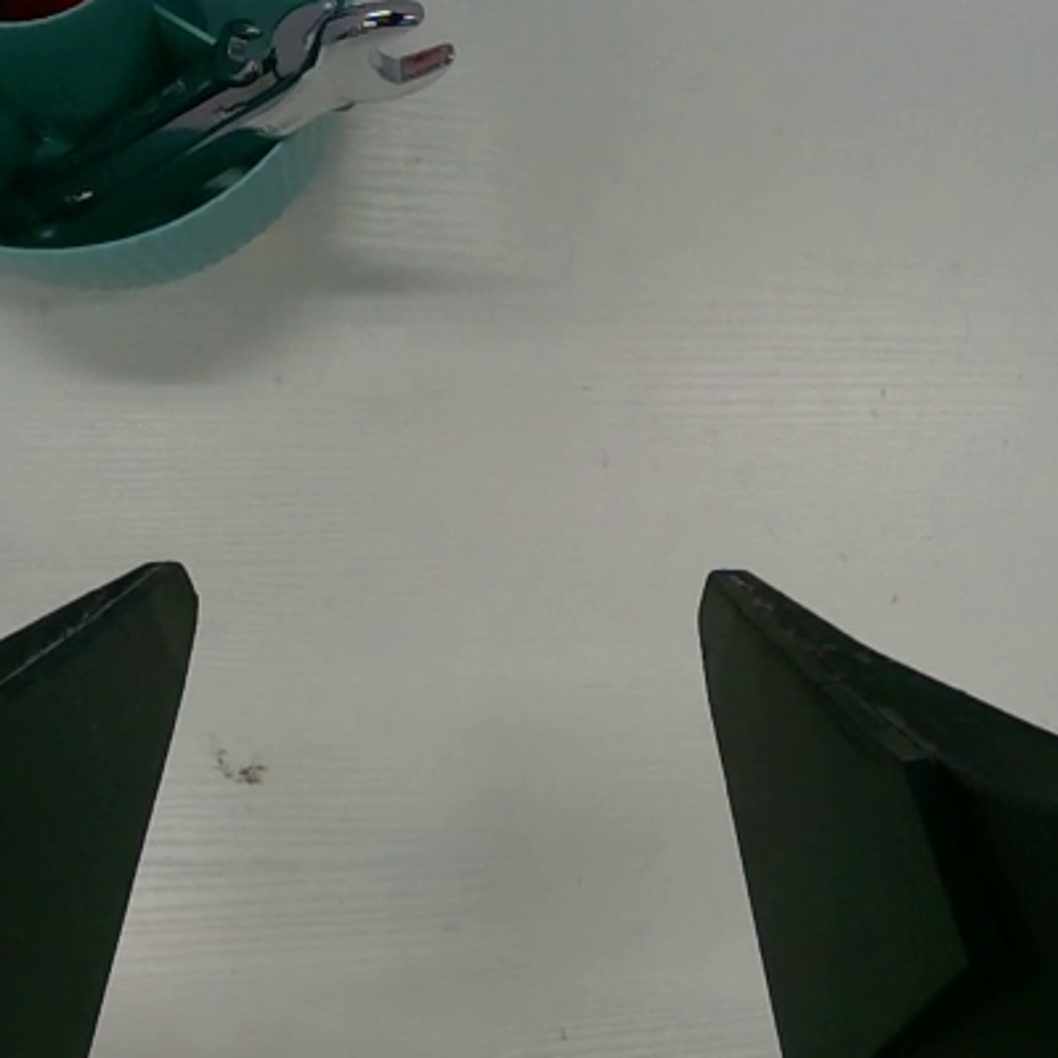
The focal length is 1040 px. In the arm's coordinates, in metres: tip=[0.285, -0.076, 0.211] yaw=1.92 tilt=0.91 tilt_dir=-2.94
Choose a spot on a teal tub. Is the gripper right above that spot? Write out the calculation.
Teal tub: pixel (176, 242)
Going straight down, the gripper lands at: (362, 528)
Offset right in the image: about -0.050 m
Offset up in the image: about 0.073 m
Image right, in the arm's axes = (cos(yaw), sin(yaw)) = (cos(1.92), sin(1.92)) = (-0.342, 0.940)
Image up, in the arm's axes = (-sin(yaw), cos(yaw)) = (-0.940, -0.342)
Move = offset right * image right + offset up * image up = -0.050 * (-0.342, 0.940) + 0.073 * (-0.940, -0.342) = (-0.052, -0.072) m
Goal = tip + move = (0.285, -0.076) + (-0.052, -0.072) = (0.233, -0.148) m
Length of the move = sqrt((-0.052)^2 + (-0.072)^2) = 0.089 m
Lined up (within 0.02 m)? 0.089 >= 0.02, so no
